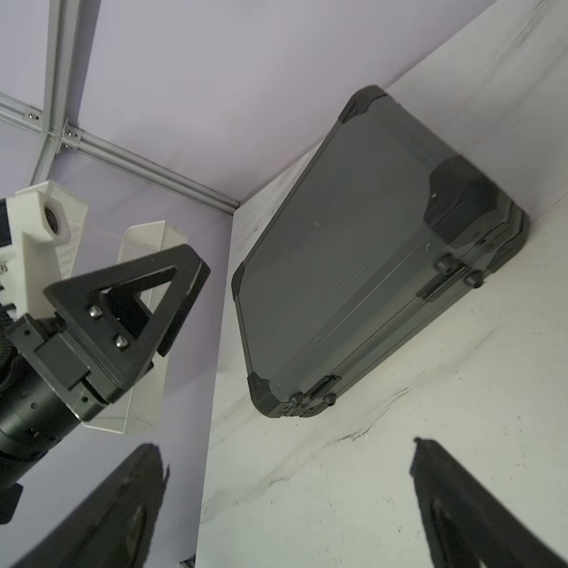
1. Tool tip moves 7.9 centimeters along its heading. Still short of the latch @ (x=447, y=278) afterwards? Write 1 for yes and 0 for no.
1
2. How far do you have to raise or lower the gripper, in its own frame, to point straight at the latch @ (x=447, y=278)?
3.3 centimeters down
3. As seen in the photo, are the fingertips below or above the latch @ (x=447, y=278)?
below
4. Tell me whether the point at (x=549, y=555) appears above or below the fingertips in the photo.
below
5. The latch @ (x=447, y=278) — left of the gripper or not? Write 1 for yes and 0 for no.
0
